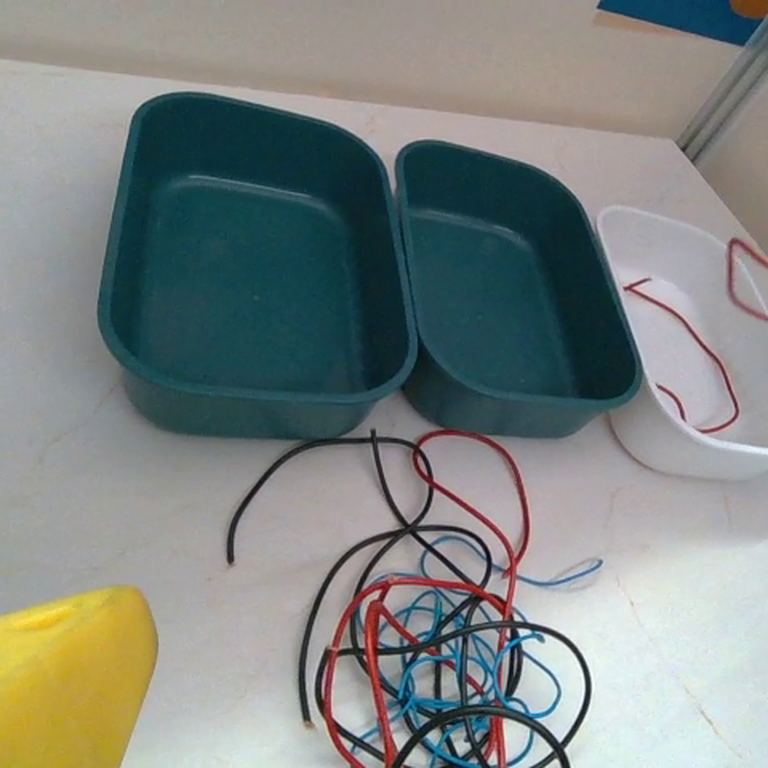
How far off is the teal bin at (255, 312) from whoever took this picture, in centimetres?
Estimated at 41.0 cm.
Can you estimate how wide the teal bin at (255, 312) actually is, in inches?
Something like 6.4 in.
